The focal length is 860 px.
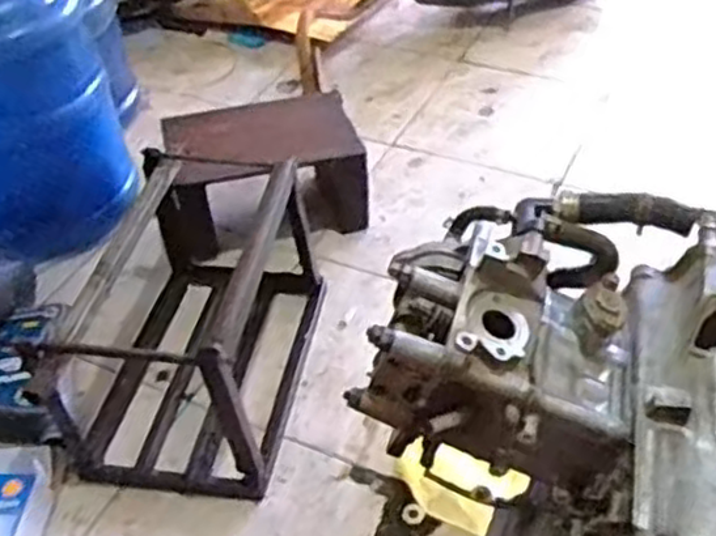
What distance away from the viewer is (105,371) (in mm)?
1214

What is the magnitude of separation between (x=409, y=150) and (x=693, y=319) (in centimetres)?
99.9

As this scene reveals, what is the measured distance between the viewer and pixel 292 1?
201.9 centimetres

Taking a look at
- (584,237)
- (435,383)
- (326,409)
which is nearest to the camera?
(435,383)

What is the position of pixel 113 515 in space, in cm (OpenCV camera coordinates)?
(-28.9, 29.3, 102.9)

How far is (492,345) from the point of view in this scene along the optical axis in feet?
1.892

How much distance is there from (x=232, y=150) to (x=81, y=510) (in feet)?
1.739

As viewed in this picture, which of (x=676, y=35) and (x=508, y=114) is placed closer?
(x=508, y=114)

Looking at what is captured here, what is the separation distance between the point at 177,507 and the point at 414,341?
58.4 centimetres

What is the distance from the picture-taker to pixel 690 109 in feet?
5.276

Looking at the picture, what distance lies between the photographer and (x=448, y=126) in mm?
1626

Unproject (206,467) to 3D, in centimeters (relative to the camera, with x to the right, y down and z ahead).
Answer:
(-18.3, 24.1, 104.8)

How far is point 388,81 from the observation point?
5.821 feet

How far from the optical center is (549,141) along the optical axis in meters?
1.541

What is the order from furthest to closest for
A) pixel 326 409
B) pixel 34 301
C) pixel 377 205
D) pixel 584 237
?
pixel 377 205 > pixel 34 301 > pixel 326 409 > pixel 584 237

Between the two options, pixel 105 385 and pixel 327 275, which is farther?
pixel 327 275

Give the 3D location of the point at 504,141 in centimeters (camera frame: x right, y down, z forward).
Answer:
(26.6, -22.9, 155.4)

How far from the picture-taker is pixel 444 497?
0.907m

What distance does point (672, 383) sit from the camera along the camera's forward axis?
596 millimetres

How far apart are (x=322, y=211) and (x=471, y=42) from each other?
69.6 cm

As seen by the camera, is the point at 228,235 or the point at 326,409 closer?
the point at 326,409

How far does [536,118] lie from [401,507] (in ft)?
2.830

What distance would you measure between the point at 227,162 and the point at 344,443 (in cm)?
44.4
